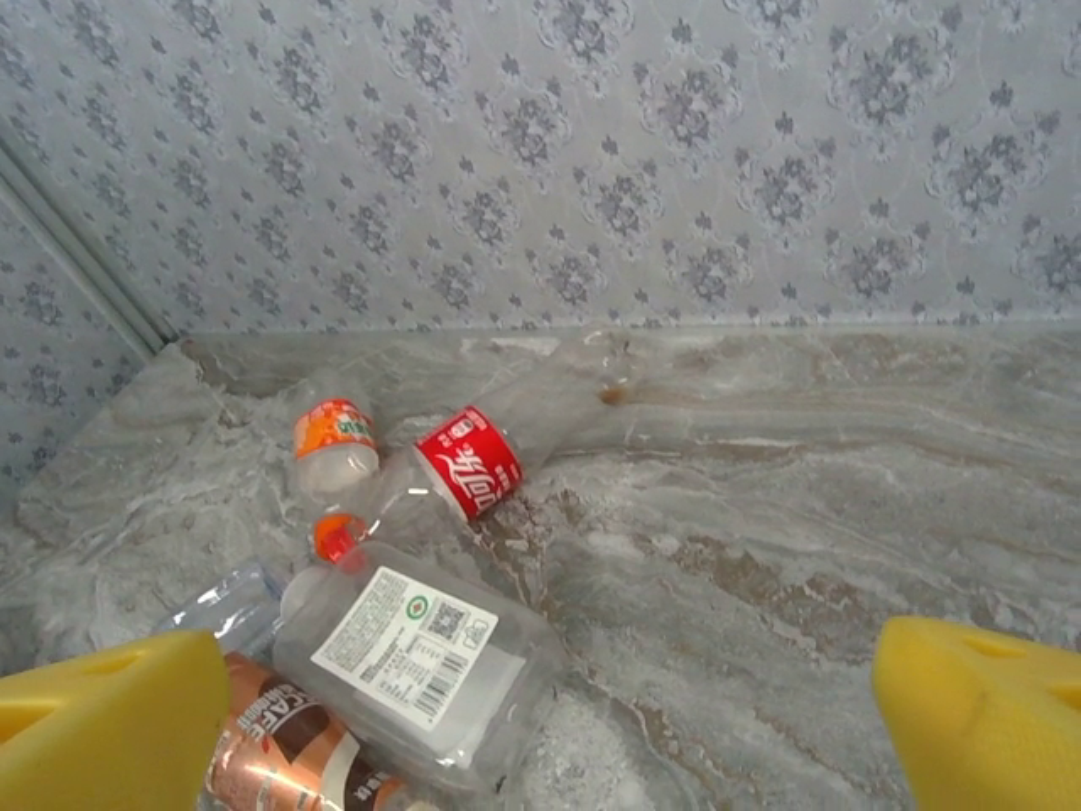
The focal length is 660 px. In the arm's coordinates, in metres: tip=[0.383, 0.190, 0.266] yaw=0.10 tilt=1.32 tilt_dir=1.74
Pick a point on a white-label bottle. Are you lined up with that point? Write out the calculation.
White-label bottle: at (414, 634)
Spot straight below the gripper: below the picture
Error right in the picture ≈ -0.121 m
Error up in the picture ≈ 0.133 m
Picture right, in the arm's axes = (cos(yaw), sin(yaw)) = (cos(0.10), sin(0.10)) = (0.995, 0.100)
Picture up, in the arm's axes = (-sin(yaw), cos(yaw)) = (-0.100, 0.995)
Move = error right × picture right + error up × picture up = -0.121 × (0.995, 0.100) + 0.133 × (-0.100, 0.995) = (-0.134, 0.120) m
New position = tip + move = (0.383, 0.190) + (-0.134, 0.120) = (0.249, 0.310) m
Length of the move = √((-0.134)² + 0.120²) = 0.180 m
Lined up (within 0.02 m)? 0.180 ≥ 0.02, so no
